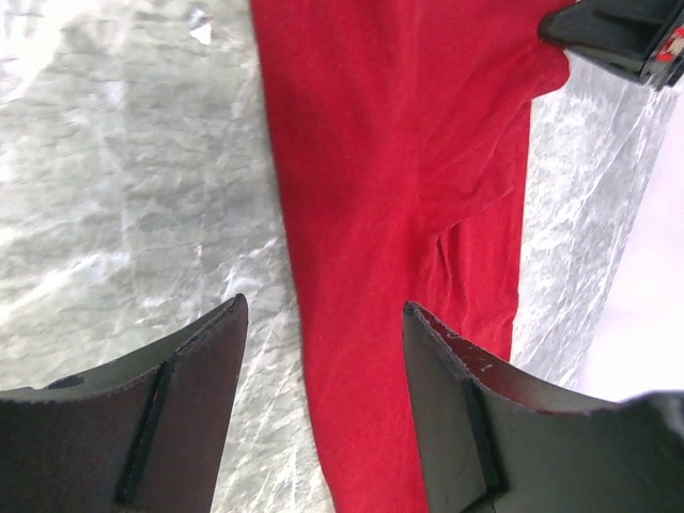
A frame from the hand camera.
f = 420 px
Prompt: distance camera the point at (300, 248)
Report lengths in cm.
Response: 24.9 cm

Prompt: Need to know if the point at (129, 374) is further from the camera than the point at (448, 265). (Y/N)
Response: N

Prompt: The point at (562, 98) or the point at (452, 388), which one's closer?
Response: the point at (452, 388)

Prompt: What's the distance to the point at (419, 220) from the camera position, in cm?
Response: 29.6 cm

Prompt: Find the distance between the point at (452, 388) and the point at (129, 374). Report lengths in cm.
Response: 6.3 cm

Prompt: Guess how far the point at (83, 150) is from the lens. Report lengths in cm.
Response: 17.4 cm

